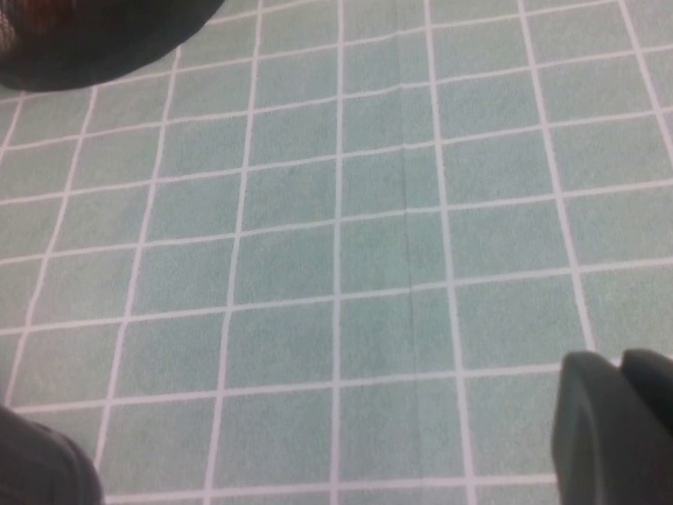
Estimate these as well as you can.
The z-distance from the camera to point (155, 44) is 16.9 in.
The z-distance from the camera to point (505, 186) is 12.6 in.
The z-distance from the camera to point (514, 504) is 9.6 in.
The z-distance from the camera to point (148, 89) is 16.3 in.
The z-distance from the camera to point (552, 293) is 11.2 in.
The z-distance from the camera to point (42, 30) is 17.1 in.
